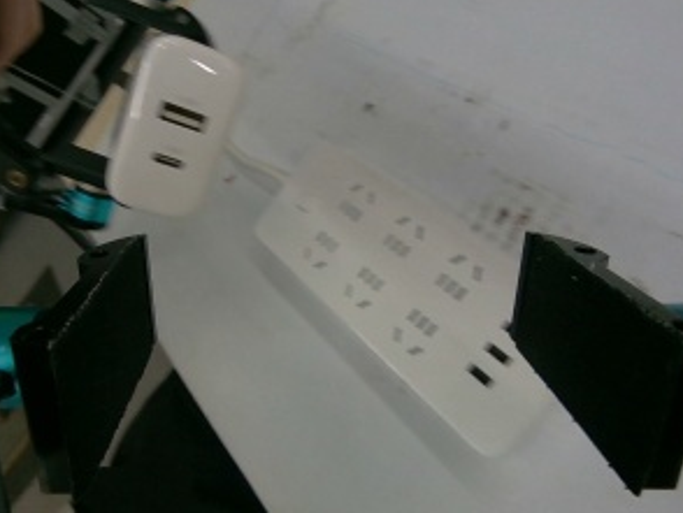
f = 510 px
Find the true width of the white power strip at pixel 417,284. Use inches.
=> ~3 inches
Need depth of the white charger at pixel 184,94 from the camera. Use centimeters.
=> ~15 centimeters
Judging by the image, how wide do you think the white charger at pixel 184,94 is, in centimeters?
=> ~3 centimeters
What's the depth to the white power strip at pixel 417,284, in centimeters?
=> ~29 centimeters
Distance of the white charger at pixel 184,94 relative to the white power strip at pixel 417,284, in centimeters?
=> ~19 centimeters
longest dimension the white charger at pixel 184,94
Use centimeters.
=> ~5 centimeters
